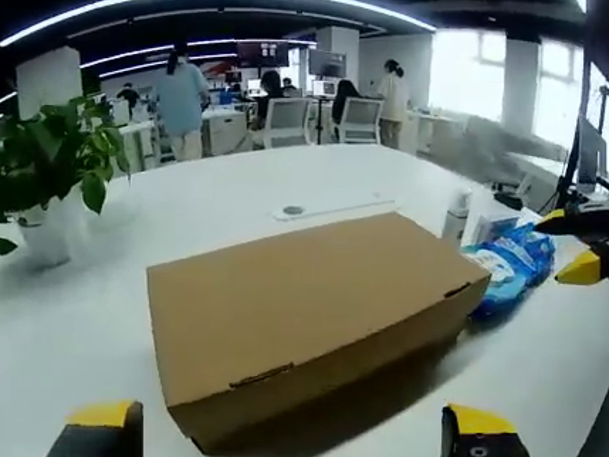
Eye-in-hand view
Tell me the distance between point column 129, row 111 and point column 132, row 148.
(A) 2.46m
(B) 11.29m
(C) 5.27m
(D) 24.17m
-> (A)
Tell me the distance between point column 388, row 122 and point column 486, row 60.
(A) 1.37m
(B) 2.36m
-> (B)
Tell me the distance between point column 219, row 144 and point column 355, row 203.
(A) 10.11m
(B) 2.62m
(C) 4.11m
(D) 6.45m
-> (B)
Between point column 372, row 293 and point column 355, row 203, which is nearer the lens?
(A) point column 372, row 293
(B) point column 355, row 203
-> (A)
